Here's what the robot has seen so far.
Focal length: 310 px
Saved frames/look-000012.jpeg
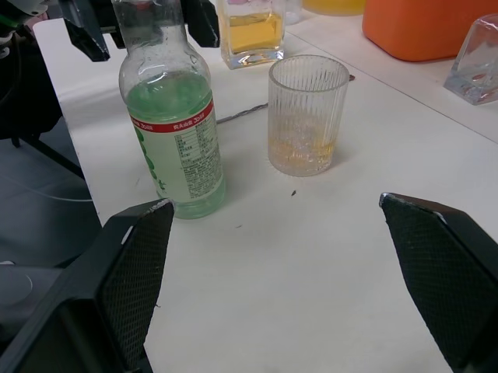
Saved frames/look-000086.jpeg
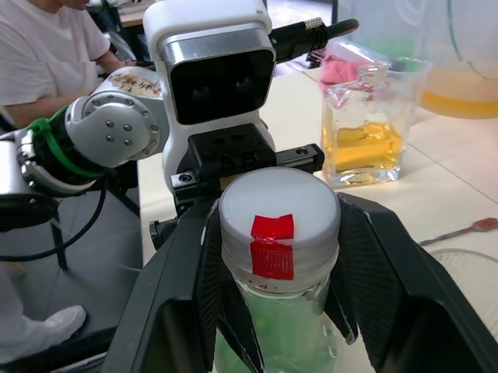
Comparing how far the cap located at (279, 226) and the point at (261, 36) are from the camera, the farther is the point at (261, 36).
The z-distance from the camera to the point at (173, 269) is six centimetres.
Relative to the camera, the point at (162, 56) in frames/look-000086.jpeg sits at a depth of ten centimetres.
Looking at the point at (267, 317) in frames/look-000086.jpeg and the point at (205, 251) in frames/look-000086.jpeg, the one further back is the point at (267, 317) in frames/look-000086.jpeg.
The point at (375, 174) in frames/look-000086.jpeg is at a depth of thirty-nine centimetres.
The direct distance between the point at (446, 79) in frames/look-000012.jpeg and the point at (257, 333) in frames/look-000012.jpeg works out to forty-one centimetres.
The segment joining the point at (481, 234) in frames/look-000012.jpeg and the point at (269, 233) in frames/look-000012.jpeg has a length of twenty centimetres.
